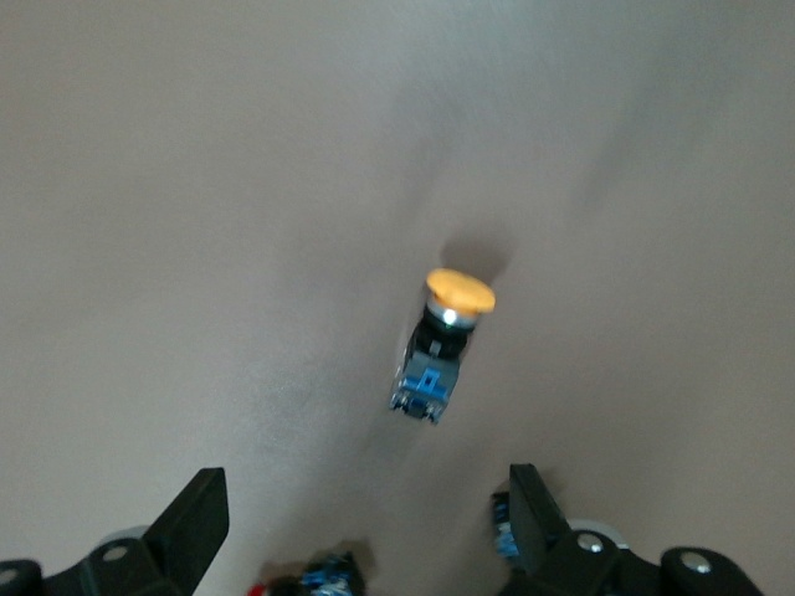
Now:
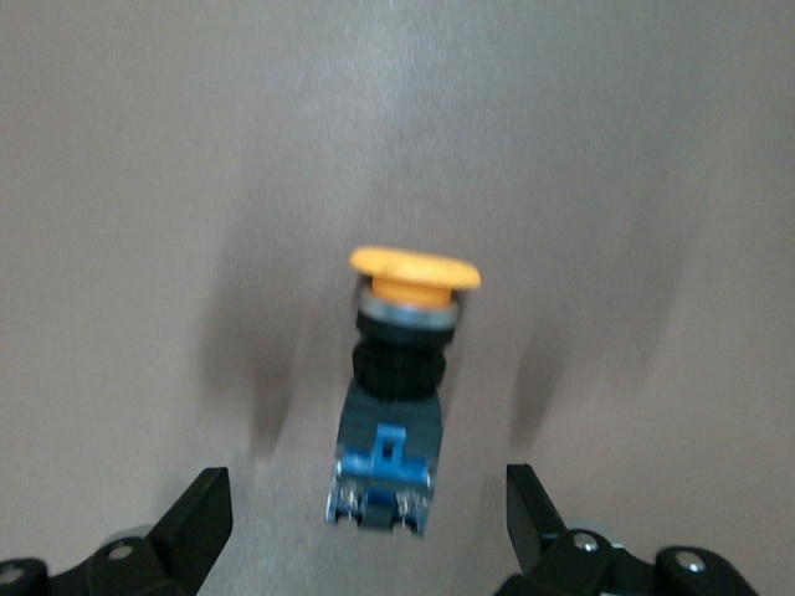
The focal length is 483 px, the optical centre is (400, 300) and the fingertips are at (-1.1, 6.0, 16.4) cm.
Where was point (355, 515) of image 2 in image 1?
[404, 407]
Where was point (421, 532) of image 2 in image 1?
[436, 423]
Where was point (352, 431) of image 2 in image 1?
[412, 368]
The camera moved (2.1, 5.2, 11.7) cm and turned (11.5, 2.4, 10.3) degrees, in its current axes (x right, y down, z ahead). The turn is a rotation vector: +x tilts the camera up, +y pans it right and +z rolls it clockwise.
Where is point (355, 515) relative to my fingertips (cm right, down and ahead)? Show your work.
Same point in image 1: (404, 407)
Lens distortion: small
Without the rotation = (404, 407) rotated by (-11.5, -2.4, -10.3) degrees = (413, 514)
Parallax in x = 413 − 355 = 58 px
Pixels from centre = 413 − 400 = 13 px
Depth = (focal length × move right − pixels from centre × move ahead) ÷ parallax = (483 × 2.1 − 13 × 11.7) ÷ 58 = (1014.3 − 152.1) ÷ 58 = 862.2 ÷ 58 = 14.9 cm
Right of the camera = (x − centre x) × depth ÷ focal length = (355 − 400) × 14.9 ÷ 483 = -1.4 cm
Down from the camera = (y − centre y) × depth ÷ focal length = (515 − 300) × 14.9 ÷ 483 = 6.6 cm
Offset = (right, down, depth) − fingertips = (-1.4, 6.6, 14.9) − (-1.1, 6.0, 16.4) = (-0.3, 0.6, -1.5) cm
If I closed now, would that point be between the fingertips? yes
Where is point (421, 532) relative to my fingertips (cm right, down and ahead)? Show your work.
Same point in image 1: (436, 423)
Lens distortion: small
Without the rotation = (436, 423) rotated by (-11.5, -2.4, -10.3) degrees = (450, 525)
Parallax in x = 450 − 421 = 29 px
Pixels from centre = 450 − 400 = 50 px
Depth = (focal length × move right − pixels from centre × move ahead) ÷ parallax = (483 × 2.1 − 50 × 11.7) ÷ 29 = (1014.3 − 585) ÷ 29 = 429.3 ÷ 29 = 14.8 cm
Right of the camera = (x − centre x) × depth ÷ focal length = (421 − 400) × 14.8 ÷ 483 = 0.6 cm
Down from the camera = (y − centre y) × depth ÷ focal length = (532 − 300) × 14.8 ÷ 483 = 7.1 cm
Offset = (right, down, depth) − fingertips = (0.6, 7.1, 14.8) − (-1.1, 6.0, 16.4) = (1.7, 1.1, -1.6) cm
If I closed now, would that point be between the fingertips? yes
